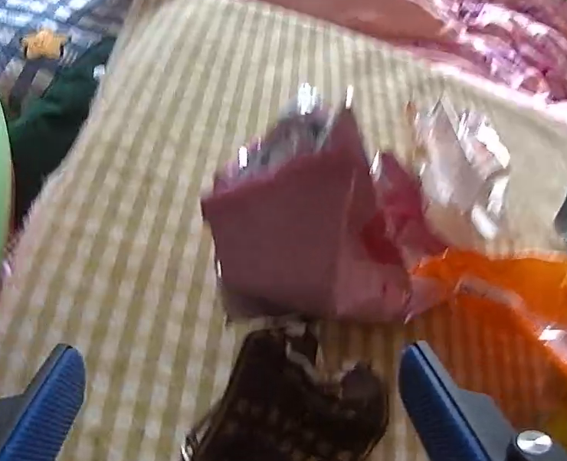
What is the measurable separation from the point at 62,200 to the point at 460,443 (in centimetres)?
16.3

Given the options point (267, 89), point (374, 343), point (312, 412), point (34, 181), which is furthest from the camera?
point (34, 181)

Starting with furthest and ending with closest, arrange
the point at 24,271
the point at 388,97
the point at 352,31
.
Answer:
the point at 352,31, the point at 388,97, the point at 24,271

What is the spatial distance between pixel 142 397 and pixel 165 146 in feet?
0.370

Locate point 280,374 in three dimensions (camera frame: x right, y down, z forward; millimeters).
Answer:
(0, 38, 122)

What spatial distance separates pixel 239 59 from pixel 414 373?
8.25 inches

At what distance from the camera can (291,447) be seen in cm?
12.2

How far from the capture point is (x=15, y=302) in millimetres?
145

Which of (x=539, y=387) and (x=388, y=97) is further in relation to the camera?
(x=388, y=97)

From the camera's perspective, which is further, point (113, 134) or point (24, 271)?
point (113, 134)

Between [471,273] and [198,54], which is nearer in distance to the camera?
[471,273]

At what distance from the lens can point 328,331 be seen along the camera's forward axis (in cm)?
17.5

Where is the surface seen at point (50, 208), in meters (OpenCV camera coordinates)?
(-0.091, -0.009, 0.170)

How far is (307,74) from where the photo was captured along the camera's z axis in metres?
0.268

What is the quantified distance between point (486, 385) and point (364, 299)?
0.087m

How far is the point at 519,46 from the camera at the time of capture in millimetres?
1058

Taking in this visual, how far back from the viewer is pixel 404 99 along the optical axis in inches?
11.20

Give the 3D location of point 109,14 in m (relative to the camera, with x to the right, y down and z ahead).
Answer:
(-0.325, -0.412, 0.787)

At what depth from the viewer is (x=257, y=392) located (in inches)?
4.79

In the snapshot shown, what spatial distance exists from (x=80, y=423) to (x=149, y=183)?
0.102m

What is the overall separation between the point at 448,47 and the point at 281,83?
756 millimetres

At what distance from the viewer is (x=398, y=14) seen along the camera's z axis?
817mm

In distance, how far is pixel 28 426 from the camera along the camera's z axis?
75mm
